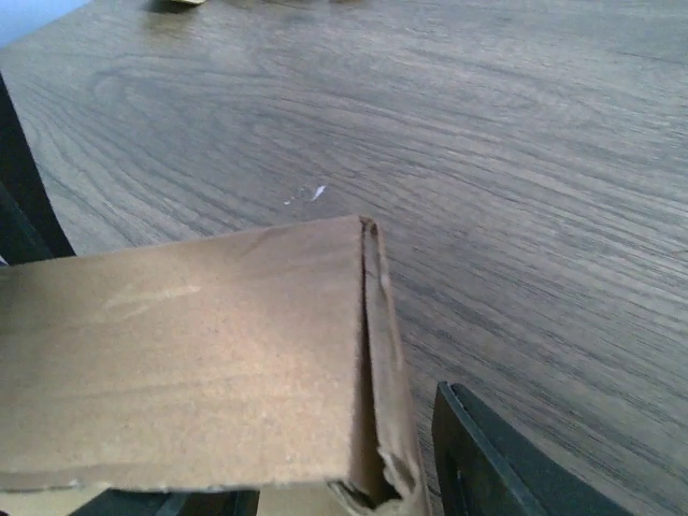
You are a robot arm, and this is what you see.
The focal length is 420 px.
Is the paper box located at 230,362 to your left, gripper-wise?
Yes.
